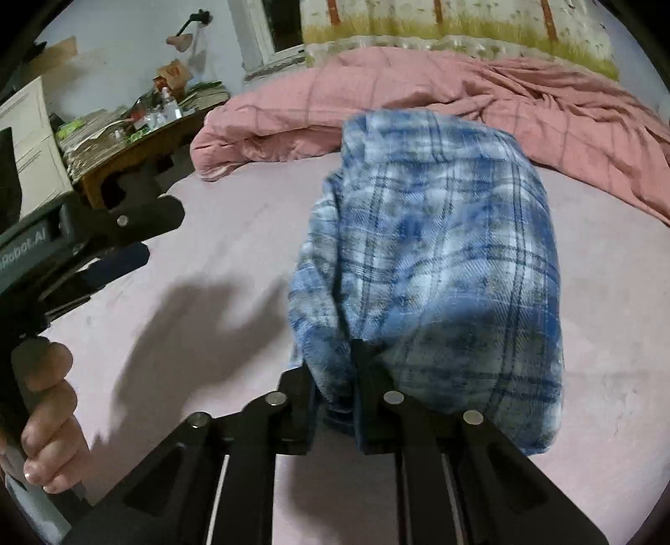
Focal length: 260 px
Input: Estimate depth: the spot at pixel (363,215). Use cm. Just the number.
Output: 12.9
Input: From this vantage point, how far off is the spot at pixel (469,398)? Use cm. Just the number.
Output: 8.6
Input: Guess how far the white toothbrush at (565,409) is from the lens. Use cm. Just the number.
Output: Not in this picture
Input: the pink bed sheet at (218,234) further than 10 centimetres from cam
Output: Yes
